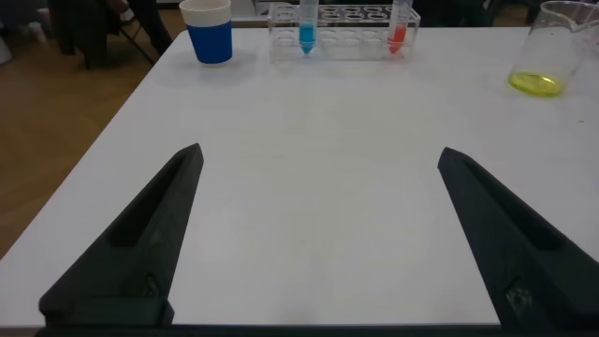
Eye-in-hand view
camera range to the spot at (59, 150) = 1466 millimeters.
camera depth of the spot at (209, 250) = 258 millimeters.
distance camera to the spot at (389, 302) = 226 millimeters.
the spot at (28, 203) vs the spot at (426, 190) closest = The spot at (426, 190).
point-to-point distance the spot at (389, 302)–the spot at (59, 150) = 1751 millimeters.
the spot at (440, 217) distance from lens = 282 millimeters.
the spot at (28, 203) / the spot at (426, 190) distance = 1531 millimeters.
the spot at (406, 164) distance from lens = 333 millimeters.
